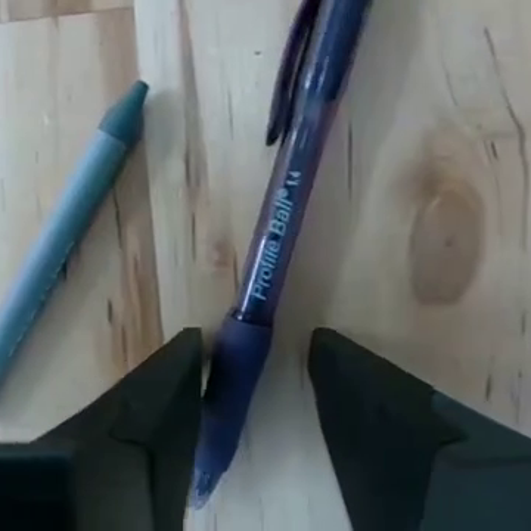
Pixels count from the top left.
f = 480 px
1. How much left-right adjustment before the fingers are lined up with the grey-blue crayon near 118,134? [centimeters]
Left: 3.2 cm.
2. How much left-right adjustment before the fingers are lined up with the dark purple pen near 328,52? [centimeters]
Right: 1.1 cm.
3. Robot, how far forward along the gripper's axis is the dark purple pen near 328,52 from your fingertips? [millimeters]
5 mm.
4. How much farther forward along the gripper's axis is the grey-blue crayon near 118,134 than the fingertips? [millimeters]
7 mm.
